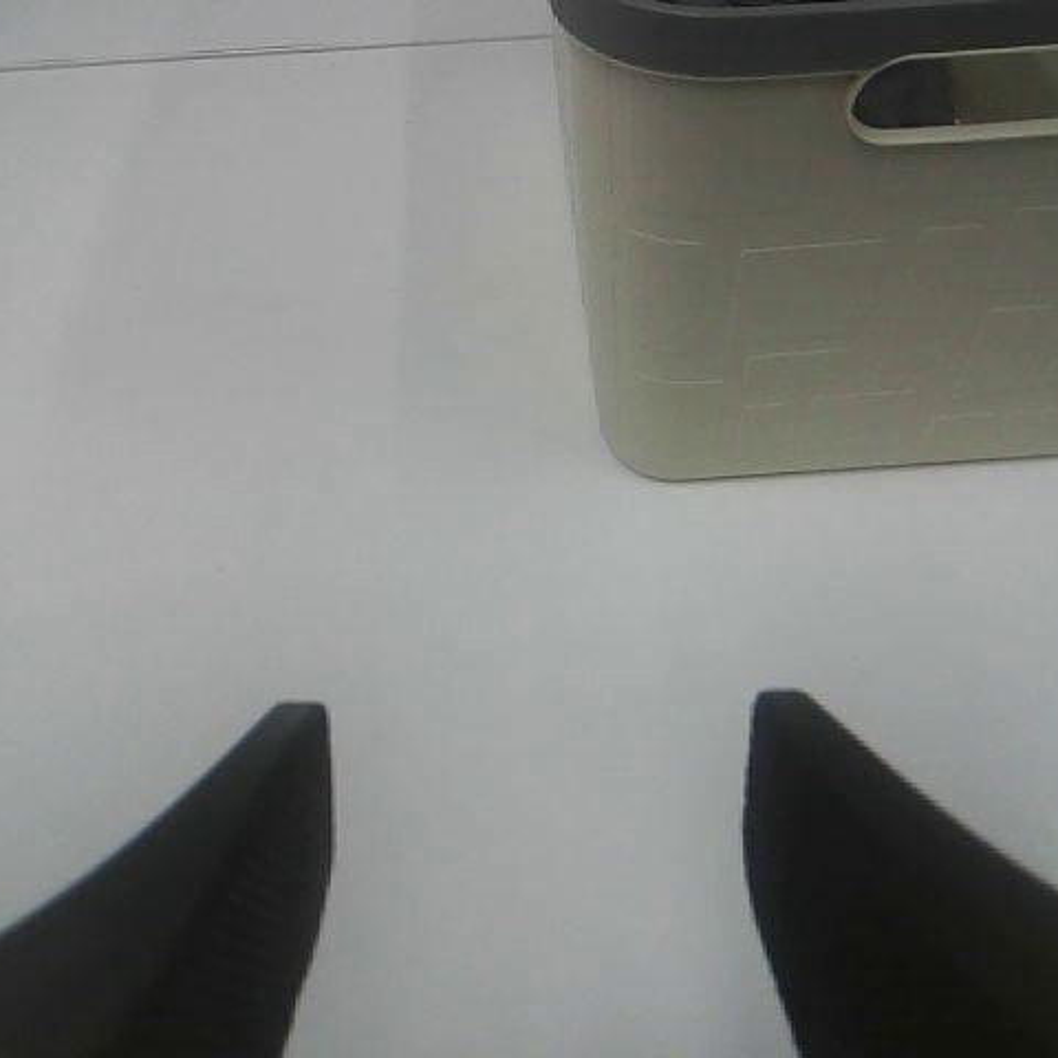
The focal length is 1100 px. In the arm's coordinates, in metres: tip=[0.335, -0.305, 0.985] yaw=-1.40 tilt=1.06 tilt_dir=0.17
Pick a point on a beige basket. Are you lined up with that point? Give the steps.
Beige basket: pixel (862, 289)
Going straight down, the gripper lands: below the image
Offset right in the image ≈ 0.117 m
Offset up in the image ≈ 0.238 m
Image right, in the arm's axes = (cos(yaw), sin(yaw)) = (cos(-1.40), sin(-1.40)) = (0.170, -0.985)
Image up, in the arm's axes = (-sin(yaw), cos(yaw)) = (0.985, 0.170)
Move = offset right × image right + offset up × image up = 0.117 × (0.170, -0.985) + 0.238 × (0.985, 0.170) = (0.254, -0.075) m
Target = tip + move = (0.335, -0.305) + (0.254, -0.075) = (0.589, -0.380) m
Distance to move = √(0.254² + (-0.075)²) = 0.265 m
Lined up (within 0.02 m)? 0.265 ≥ 0.02, so no
